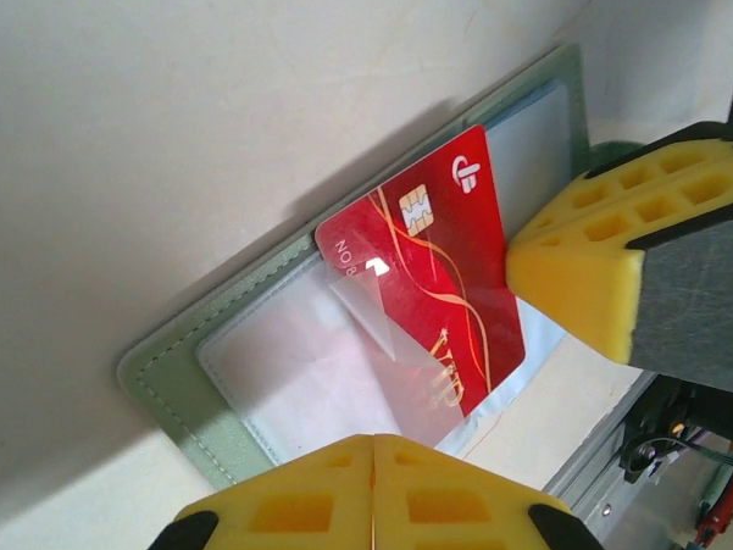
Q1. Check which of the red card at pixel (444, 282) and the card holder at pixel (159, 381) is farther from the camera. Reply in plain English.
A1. the red card

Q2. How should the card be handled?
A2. Grip it gently by its edges and slide it along the pocket without bending it or tearing the clear plastic.

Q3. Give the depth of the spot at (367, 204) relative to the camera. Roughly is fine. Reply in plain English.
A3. 11 cm or so.

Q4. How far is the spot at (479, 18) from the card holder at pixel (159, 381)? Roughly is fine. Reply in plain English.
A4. Just about 12 cm.

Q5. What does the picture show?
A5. Yellow robot-style grippers are at a red chip card that is partly tucked into a clear pocket of an open green holder on a pale surface.

